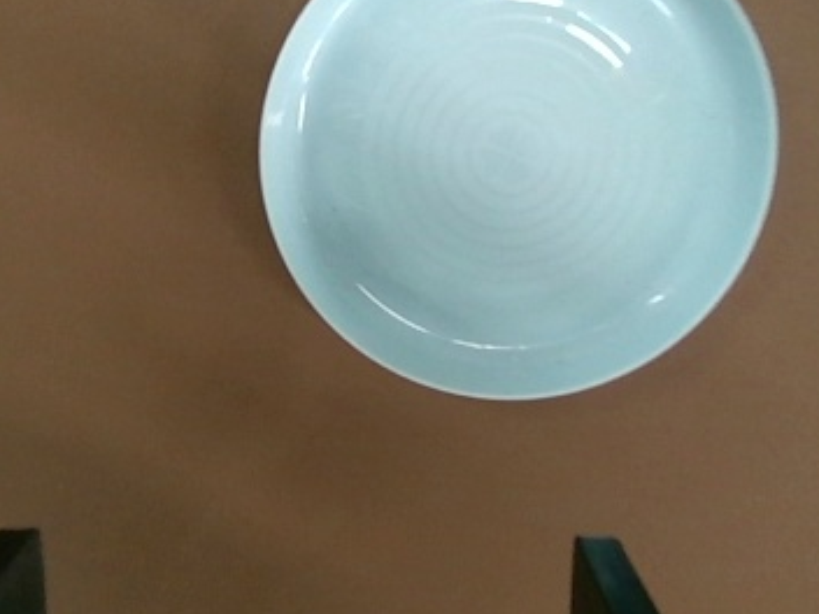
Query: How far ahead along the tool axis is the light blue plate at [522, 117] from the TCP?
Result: About 177 millimetres, forward only.
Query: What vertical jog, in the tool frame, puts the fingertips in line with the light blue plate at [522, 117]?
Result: Shift 82 millimetres up.
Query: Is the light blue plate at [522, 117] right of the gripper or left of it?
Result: Going by the photo, right.
